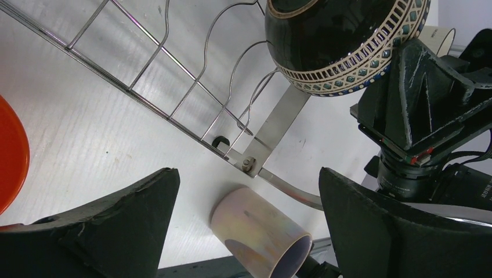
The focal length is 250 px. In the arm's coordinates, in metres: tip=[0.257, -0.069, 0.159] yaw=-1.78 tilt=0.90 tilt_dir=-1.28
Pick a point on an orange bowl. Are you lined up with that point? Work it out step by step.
Orange bowl: at (14, 144)
Where the gripper would land if it went straight down: (146, 119)
Gap right in the picture ~ -0.088 m
Gap up in the picture ~ 0.028 m (measured in the arm's xy plane; from this camera angle, the point appears below the landing spot)
Picture right, in the arm's axes = (cos(yaw), sin(yaw)) = (cos(-1.78), sin(-1.78)) = (-0.208, -0.978)
Picture up, in the arm's axes = (-sin(yaw), cos(yaw)) = (0.978, -0.208)
Move = gap right * picture right + gap up * picture up = -0.088 * (-0.208, -0.978) + 0.028 * (0.978, -0.208) = (0.046, 0.080) m
New position = tip + move = (0.257, -0.069) + (0.046, 0.080) = (0.303, 0.011) m
Length of the move = sqrt(0.046**2 + 0.080**2) = 0.092 m
Lined up (within 0.02 m)? 0.092 >= 0.02, so no
